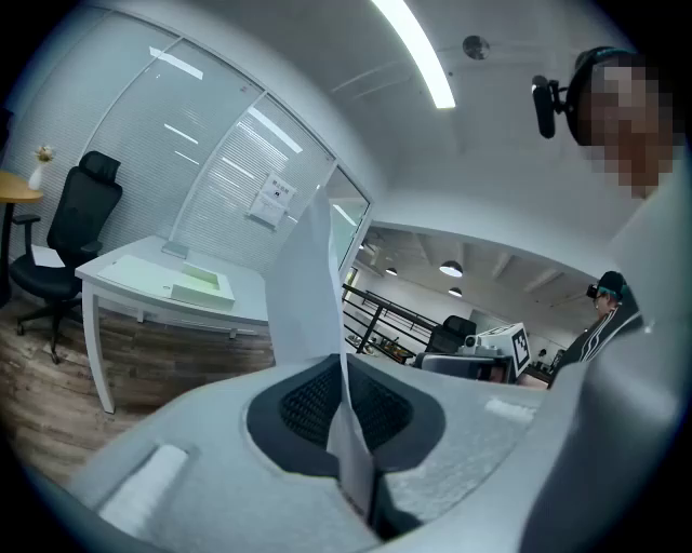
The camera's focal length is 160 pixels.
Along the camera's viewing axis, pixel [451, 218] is 6.4 ft out.
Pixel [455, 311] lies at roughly 16.8 ft from the camera.
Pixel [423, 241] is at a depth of 15.0 ft.
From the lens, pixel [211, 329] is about 4.7 ft away.
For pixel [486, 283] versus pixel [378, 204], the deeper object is pixel [486, 283].
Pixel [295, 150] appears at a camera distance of 4.9 ft.
